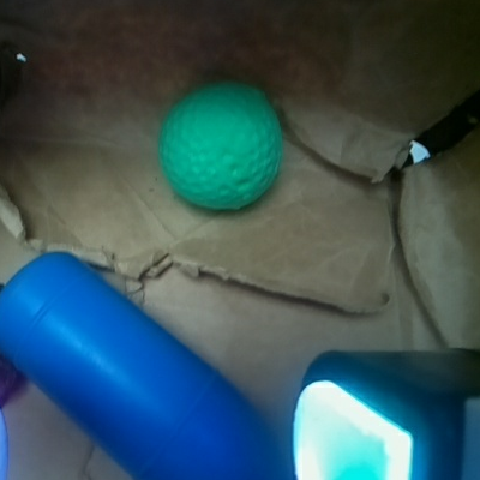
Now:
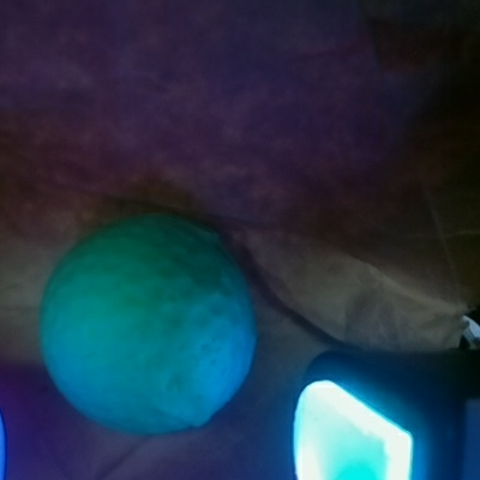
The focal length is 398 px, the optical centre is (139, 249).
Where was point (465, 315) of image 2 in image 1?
[411, 140]
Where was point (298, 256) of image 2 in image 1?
[314, 111]
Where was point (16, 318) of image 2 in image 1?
[132, 150]
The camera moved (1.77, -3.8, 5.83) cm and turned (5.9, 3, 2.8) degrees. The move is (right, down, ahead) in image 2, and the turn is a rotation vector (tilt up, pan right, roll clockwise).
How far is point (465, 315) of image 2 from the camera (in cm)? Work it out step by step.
In image 1: (411, 140)
Lens distortion: too large to triangulate
Depth ≈ 7.0 cm
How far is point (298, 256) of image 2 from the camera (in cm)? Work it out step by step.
In image 1: (314, 111)
Lens distortion: small
Corrected for the turn = (314, 111) rotated by (-5.9, -3, -2.8) degrees = (279, 150)
Disparity in y = 150 - 256 = -106 px
Pixels from centre = 150 - 249 = -99 px
Depth = (focal length · move down - pixels from centre · move ahead) / disparity = (398 · (-3.8) - (-99) · 5.83) / (-106) = (-1512.4 - (-577.17)) / (-106) = -935.23 / (-106) = 8.8 cm
